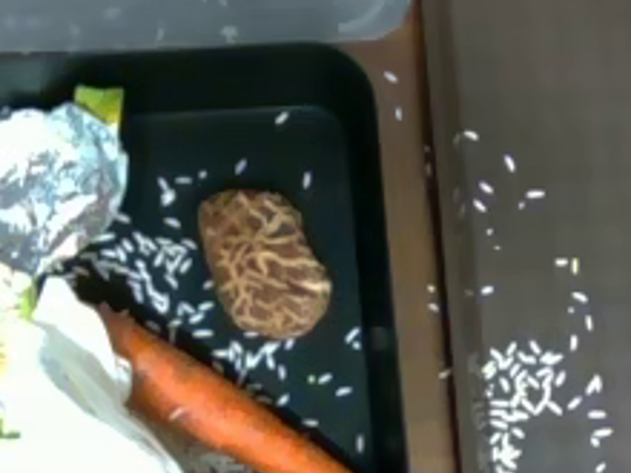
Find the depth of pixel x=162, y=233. Estimated at 38.3 centimeters.
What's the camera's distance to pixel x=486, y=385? Maybe 36.5 centimeters.
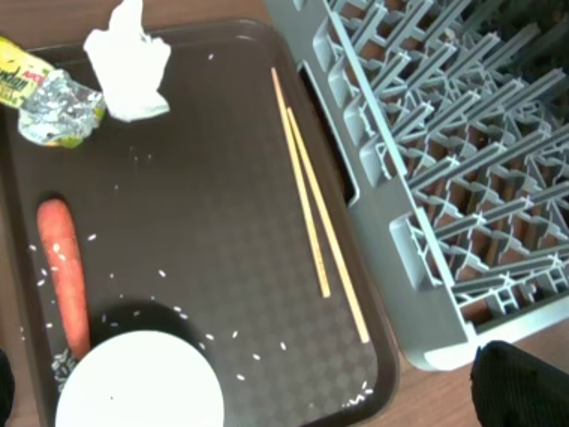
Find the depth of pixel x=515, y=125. Estimated at 55.8 centimeters.
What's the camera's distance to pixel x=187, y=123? Maybe 46.8 centimeters.
